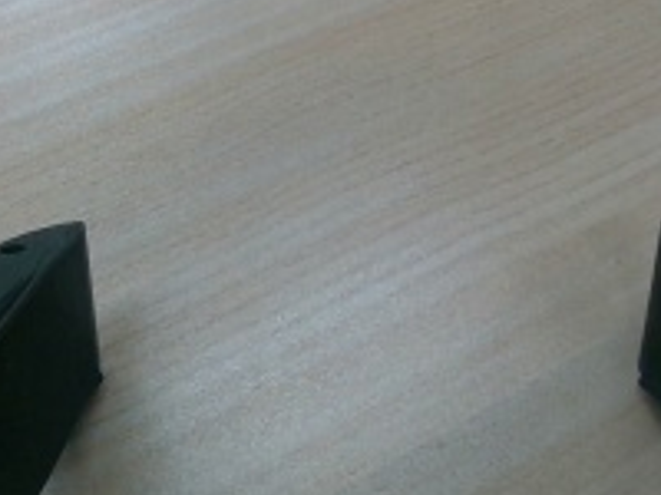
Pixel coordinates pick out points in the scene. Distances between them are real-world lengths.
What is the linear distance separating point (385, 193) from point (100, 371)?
0.052 meters

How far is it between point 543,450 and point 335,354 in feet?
0.104

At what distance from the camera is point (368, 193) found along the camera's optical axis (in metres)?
0.119

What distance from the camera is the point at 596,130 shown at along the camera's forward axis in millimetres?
126

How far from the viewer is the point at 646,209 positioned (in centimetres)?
11.9

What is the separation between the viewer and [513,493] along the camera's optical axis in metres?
0.099

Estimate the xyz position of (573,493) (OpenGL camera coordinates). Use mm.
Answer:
(33, -33, -99)

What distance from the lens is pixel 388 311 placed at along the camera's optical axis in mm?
110

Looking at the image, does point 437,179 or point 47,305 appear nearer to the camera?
point 47,305

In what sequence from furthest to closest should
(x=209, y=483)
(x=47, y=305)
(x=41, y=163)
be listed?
(x=41, y=163) → (x=209, y=483) → (x=47, y=305)

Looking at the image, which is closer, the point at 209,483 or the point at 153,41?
the point at 209,483

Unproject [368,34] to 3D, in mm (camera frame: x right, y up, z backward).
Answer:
(7, 40, -134)

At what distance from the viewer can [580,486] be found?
9.9 cm

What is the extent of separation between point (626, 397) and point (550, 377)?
0.036ft

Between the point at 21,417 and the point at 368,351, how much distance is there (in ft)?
0.167

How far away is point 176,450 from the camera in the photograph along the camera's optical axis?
0.100m

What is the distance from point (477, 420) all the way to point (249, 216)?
47 millimetres

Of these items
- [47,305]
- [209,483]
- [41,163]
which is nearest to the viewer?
[47,305]

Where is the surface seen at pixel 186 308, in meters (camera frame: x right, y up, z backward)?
(-0.022, -0.009, -0.109)

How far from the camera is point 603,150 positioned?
0.407ft

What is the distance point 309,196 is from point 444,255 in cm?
2.4

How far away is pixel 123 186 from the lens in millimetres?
118

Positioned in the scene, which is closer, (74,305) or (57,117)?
(74,305)
